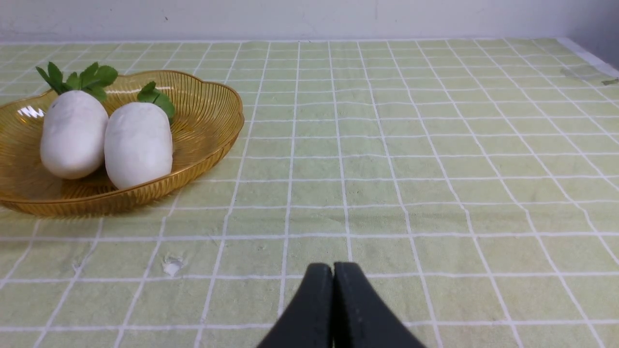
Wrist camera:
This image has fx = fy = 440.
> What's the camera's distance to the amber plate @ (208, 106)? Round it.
48 cm
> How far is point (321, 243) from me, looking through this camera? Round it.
34 cm
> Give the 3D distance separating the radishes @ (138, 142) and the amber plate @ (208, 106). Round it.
13 cm
